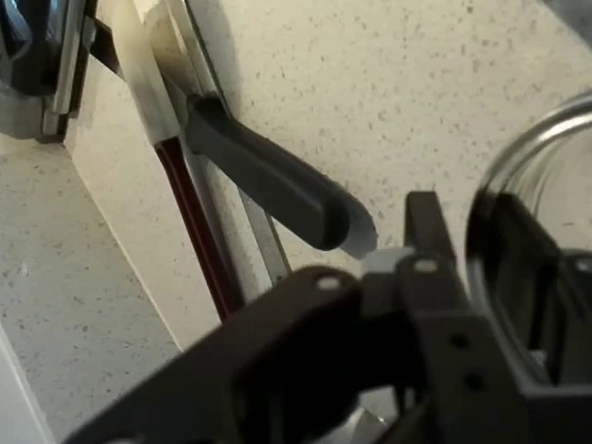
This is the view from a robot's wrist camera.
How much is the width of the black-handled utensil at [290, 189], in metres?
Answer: 0.029 metres
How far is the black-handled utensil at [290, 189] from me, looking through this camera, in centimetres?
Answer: 32.1 centimetres
